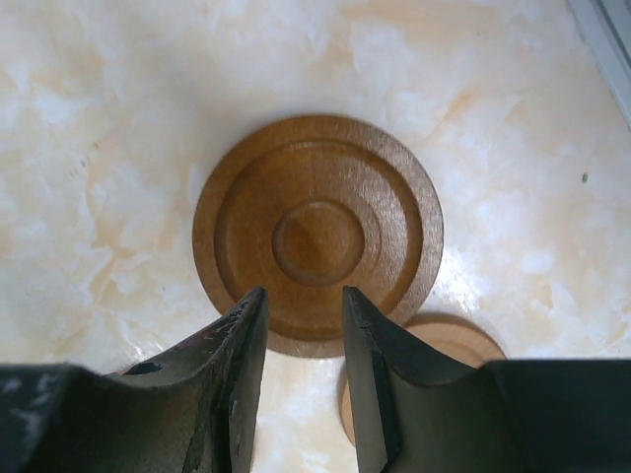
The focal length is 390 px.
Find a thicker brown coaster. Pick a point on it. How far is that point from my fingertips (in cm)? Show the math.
Where the fingertips would meet: pixel (305, 292), depth ≈ 14.9 cm
Thicker brown coaster: pixel (318, 206), depth ≈ 17.1 cm
Forward = object depth - fingertip depth = 17.1 - 14.9 = 2.2 cm
Right of the fingertips ≈ 0.5 cm
Down from the fingertips ≈ -3.5 cm
Distance = sqrt(forward^2 + right^2 + down^2) = sqrt(2.2^2 + 0.5^2 + (-3.5)^2) = 4.2 cm
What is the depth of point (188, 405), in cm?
5.1
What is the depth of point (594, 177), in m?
0.179
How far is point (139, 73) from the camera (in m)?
0.161
